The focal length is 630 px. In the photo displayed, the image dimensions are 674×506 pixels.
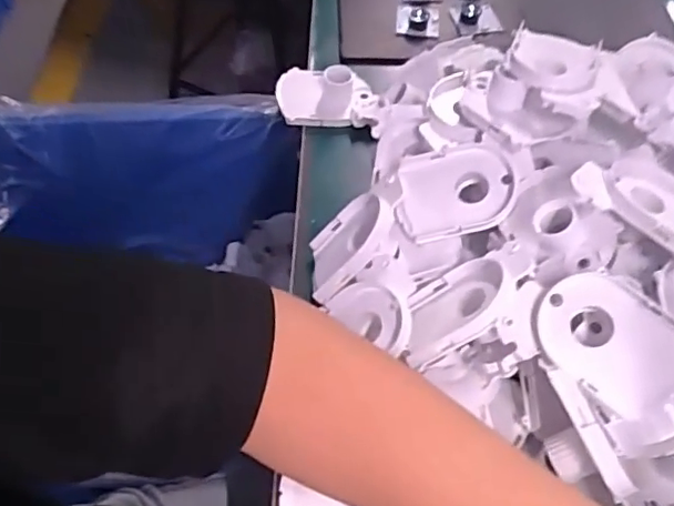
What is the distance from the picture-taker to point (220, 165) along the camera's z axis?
0.808 m

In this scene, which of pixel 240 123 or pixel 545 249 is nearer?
pixel 545 249

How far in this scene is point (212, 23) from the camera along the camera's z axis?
156.6cm

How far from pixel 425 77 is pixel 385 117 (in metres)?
0.097

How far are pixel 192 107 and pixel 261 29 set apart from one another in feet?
2.839

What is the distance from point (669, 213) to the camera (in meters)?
0.400

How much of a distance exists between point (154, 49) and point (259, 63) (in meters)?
0.291

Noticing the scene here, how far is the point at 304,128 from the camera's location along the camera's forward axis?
57.7 centimetres

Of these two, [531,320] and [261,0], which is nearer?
[531,320]

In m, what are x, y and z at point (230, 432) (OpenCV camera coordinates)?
(-0.049, 0.081, 0.286)

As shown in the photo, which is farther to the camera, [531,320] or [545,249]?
[545,249]

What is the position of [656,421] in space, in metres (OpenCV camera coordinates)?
(0.185, 0.097, 0.362)

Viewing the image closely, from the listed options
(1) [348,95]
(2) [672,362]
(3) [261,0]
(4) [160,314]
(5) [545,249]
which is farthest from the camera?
(3) [261,0]

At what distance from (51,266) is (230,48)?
1.466m

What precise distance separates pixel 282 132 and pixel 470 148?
0.375m

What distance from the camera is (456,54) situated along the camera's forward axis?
23.38 inches

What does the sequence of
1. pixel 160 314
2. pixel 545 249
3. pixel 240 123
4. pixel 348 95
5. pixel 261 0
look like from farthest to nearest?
pixel 261 0 → pixel 240 123 → pixel 348 95 → pixel 545 249 → pixel 160 314

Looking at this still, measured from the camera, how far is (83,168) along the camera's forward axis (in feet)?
2.594

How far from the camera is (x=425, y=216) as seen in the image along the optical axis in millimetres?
467

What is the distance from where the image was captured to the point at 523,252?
415mm

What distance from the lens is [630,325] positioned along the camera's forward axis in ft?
1.201

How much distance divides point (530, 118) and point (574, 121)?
3.1cm

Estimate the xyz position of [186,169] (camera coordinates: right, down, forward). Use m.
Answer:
(-0.192, -0.107, 0.809)
